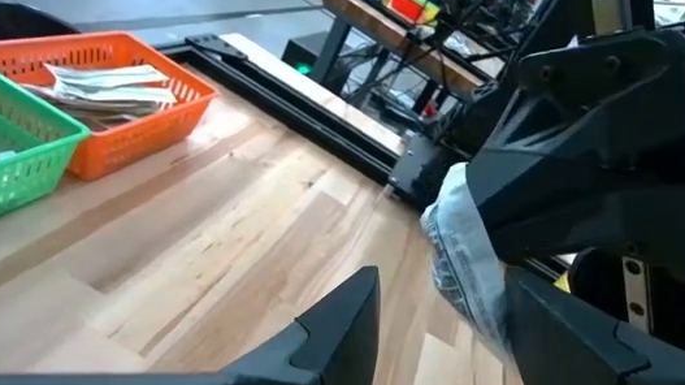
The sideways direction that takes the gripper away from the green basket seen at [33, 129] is right.
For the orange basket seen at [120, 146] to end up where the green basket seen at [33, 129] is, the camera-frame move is 3.6 cm left, 0.6 cm up and 3.5 cm back.
